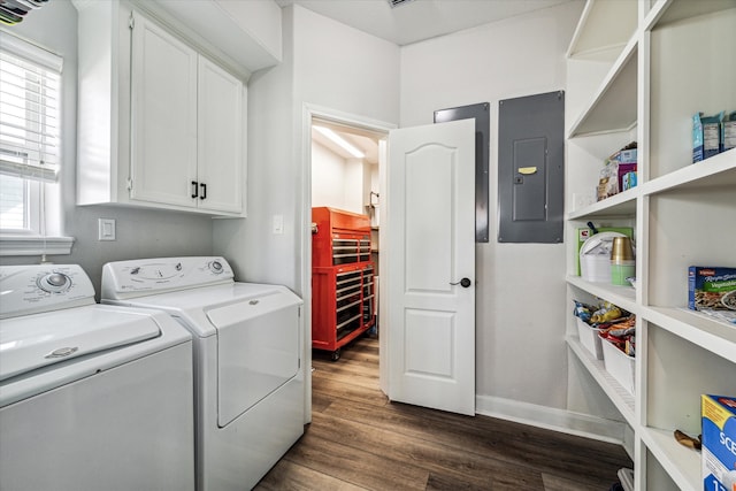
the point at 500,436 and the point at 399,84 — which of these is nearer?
the point at 500,436

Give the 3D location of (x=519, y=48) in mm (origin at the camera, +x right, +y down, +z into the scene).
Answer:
(1059, -1377, 2018)

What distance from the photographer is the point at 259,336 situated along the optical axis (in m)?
1.46

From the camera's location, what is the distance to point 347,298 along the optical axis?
135 inches

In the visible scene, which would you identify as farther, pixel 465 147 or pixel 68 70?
pixel 465 147

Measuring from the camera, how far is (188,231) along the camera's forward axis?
2.01 m

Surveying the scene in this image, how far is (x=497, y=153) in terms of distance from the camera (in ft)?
6.80

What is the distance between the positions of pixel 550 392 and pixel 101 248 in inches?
113

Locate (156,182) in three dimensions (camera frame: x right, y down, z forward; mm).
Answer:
(-1112, -333, 1519)

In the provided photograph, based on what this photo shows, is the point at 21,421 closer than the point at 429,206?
Yes

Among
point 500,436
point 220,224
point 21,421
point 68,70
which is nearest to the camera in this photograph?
point 21,421

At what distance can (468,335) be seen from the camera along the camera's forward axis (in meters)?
2.05

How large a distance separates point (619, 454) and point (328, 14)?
3.36 meters

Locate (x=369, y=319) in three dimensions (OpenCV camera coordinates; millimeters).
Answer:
(24, 1033, 4047)

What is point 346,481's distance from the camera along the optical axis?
1486 mm

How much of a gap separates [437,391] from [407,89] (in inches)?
92.7

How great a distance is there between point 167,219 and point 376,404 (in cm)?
197

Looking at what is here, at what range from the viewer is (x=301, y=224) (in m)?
1.97

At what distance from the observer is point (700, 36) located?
83cm

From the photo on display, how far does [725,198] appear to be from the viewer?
0.82 metres

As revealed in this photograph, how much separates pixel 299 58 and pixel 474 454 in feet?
8.99

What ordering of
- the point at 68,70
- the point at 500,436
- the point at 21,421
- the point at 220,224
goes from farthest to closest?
1. the point at 220,224
2. the point at 500,436
3. the point at 68,70
4. the point at 21,421

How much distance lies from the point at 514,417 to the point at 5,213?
306cm
